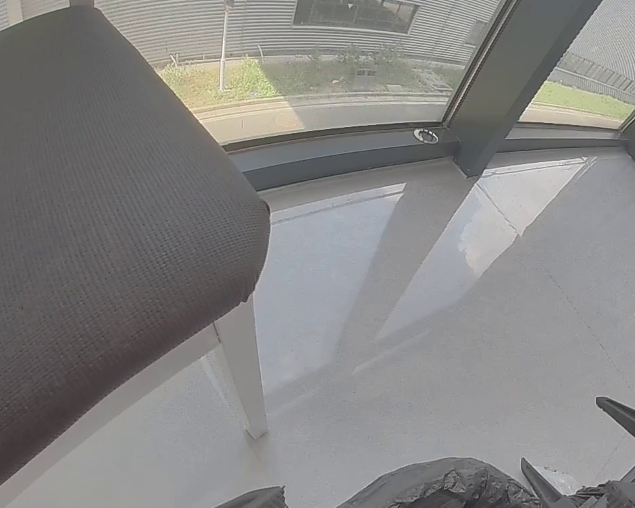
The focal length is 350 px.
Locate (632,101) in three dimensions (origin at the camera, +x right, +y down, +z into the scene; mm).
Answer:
(1559, -918, 1309)

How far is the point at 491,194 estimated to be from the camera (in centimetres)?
94.3

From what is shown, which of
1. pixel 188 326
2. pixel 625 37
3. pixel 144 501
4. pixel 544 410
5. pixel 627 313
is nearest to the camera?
pixel 188 326

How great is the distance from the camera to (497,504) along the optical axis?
255 millimetres

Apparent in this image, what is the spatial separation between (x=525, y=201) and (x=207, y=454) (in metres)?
1.056

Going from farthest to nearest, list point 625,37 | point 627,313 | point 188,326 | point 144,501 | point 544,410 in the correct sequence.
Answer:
point 625,37, point 627,313, point 544,410, point 144,501, point 188,326

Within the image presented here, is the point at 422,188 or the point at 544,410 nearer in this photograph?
the point at 544,410

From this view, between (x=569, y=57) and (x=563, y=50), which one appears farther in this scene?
(x=569, y=57)

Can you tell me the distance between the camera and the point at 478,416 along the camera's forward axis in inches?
21.06

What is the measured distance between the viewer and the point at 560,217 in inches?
37.69

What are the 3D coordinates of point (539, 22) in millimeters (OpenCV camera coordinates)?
(448, -557, 625)

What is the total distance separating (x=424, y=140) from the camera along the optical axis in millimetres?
923

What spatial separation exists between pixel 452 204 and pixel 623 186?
115.6cm

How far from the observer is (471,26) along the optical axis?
0.728m

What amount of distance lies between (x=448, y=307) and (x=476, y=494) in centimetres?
45.5

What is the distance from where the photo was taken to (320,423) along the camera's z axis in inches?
20.07

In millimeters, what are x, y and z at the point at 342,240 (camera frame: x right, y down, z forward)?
(50, -29, 744)

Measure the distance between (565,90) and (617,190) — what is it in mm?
557

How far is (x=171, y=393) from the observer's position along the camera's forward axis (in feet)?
1.702

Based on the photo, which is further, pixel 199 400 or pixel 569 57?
pixel 569 57

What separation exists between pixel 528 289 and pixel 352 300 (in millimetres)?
451

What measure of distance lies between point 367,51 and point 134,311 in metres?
0.764

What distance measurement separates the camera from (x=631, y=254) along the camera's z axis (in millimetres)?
942
